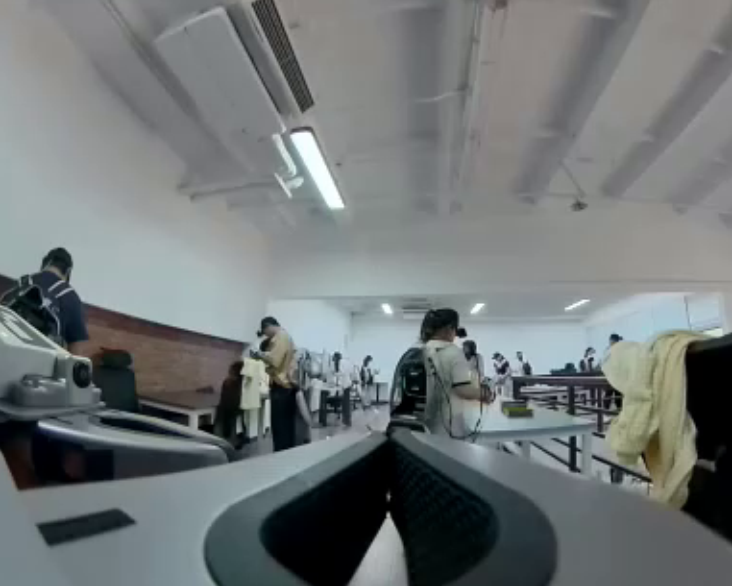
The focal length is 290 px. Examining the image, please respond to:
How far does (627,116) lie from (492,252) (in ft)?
8.20

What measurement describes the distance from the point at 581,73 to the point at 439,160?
1.79 m

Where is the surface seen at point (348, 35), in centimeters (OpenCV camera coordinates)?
(-18.3, -203.7, 185.6)

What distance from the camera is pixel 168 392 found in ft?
9.00

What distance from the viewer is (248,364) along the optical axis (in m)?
2.73

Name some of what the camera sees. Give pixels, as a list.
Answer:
- garment [661, 410]

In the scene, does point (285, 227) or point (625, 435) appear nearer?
point (625, 435)

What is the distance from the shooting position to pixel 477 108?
2.38m

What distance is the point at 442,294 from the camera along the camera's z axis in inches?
164.22

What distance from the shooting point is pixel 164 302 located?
9.305ft

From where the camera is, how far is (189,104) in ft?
6.98

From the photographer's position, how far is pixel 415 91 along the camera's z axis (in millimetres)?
2358

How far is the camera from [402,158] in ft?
10.72

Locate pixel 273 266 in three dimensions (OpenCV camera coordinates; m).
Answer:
(-1.541, -0.446, 4.757)

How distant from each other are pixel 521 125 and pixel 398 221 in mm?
2254

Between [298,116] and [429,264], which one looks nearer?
[298,116]

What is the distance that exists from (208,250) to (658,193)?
6.45 meters
